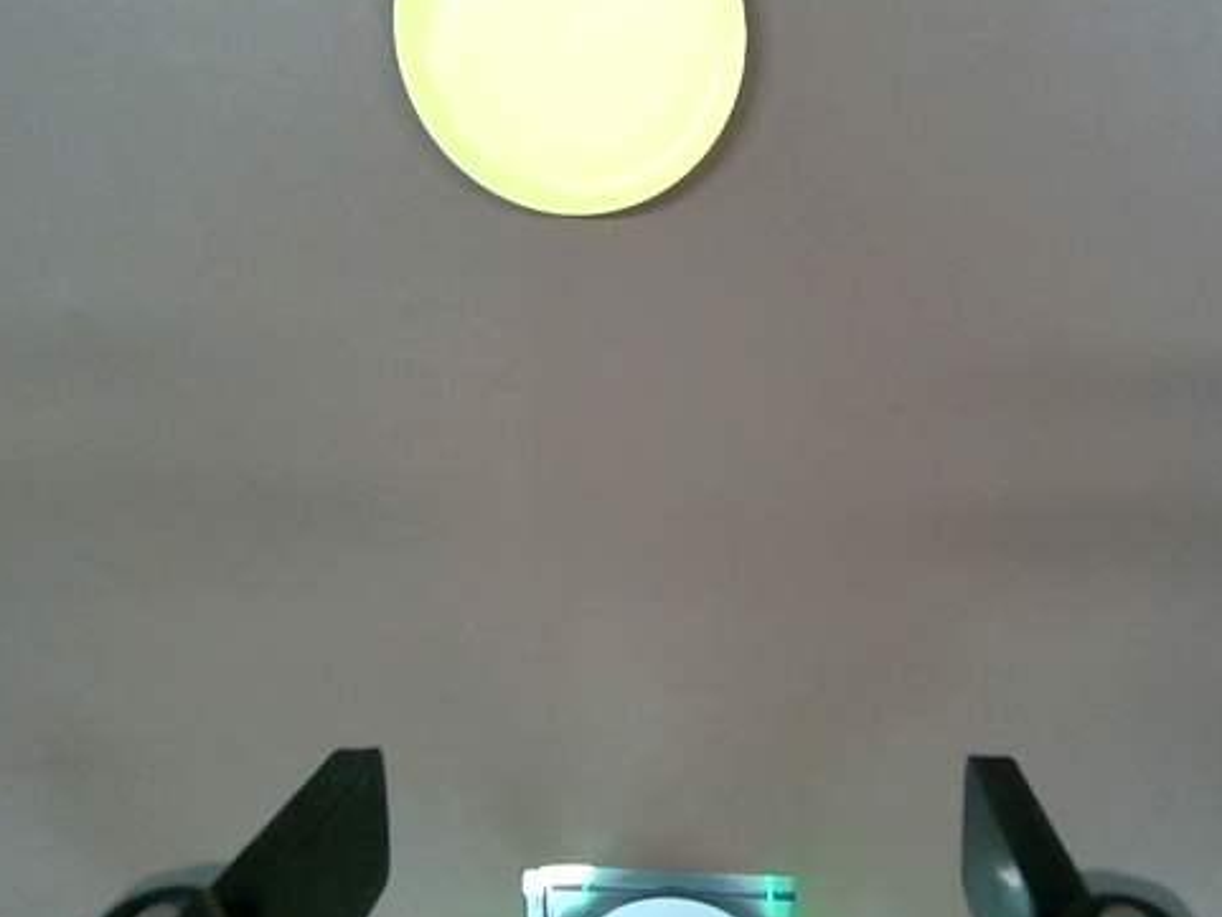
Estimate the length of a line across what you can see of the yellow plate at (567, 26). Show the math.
Actual size: about 18.7 cm
Opposite edges: (395, 29), (745, 29)
Size in the image = 745 - 395 = 350 px
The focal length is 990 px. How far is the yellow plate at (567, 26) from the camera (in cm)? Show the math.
Distance = focal length * actual size / size in the image = 990 * 18.7 / 350 = 52.9 cm
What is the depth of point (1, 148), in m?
0.552
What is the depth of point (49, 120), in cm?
54.7
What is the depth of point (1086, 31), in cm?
52.6
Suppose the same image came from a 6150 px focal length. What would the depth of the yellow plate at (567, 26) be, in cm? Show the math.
Distance = focal length * actual size / size in the image = 6150 * 18.7 / 350 = 328.6 cm
